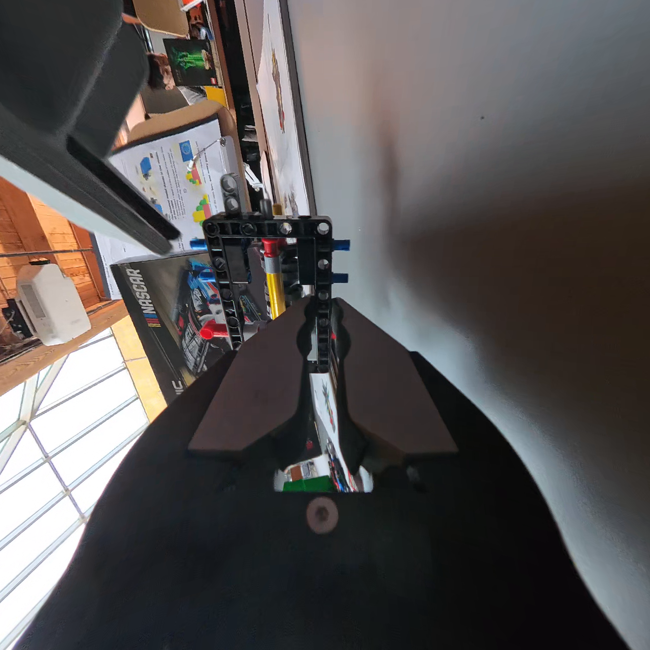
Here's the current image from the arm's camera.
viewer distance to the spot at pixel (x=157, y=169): 518 millimetres
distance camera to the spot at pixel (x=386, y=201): 129 millimetres
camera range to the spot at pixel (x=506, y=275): 76 millimetres
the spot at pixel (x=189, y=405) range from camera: 75 millimetres
